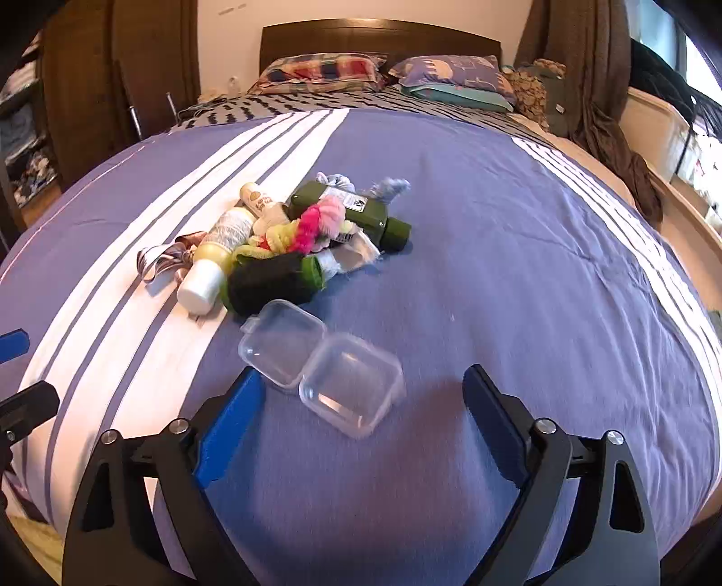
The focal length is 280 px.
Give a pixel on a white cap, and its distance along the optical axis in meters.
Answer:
(201, 288), 0.136 meters

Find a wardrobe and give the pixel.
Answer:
(90,81)

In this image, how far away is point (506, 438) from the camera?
0.069m

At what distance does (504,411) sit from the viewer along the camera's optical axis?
7.6 cm

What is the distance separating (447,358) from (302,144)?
0.395 meters

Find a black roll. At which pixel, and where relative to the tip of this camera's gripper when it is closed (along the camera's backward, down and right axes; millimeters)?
(270, 280), offset (2, -44, -44)

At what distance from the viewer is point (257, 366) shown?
12.3 centimetres

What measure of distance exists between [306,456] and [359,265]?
113 mm

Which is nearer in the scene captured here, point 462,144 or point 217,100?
point 462,144

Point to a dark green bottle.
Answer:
[356,211]

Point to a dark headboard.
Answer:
(379,33)

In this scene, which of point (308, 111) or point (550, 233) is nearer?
point (550, 233)

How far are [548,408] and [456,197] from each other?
0.724 feet

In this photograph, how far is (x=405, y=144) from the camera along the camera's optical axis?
389 mm

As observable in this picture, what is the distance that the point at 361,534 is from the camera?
0.242 feet

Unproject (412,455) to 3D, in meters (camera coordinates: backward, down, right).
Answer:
(-0.096, 0.063, 0.021)

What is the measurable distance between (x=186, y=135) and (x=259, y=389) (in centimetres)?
79.0

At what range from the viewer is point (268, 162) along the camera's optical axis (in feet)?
1.077

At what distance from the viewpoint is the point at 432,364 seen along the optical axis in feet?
0.412

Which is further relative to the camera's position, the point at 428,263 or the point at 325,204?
the point at 428,263

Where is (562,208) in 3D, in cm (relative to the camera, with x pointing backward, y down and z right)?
(-29.9, -12.3, 28.2)

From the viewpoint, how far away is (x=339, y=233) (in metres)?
0.158

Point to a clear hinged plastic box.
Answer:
[315,365]
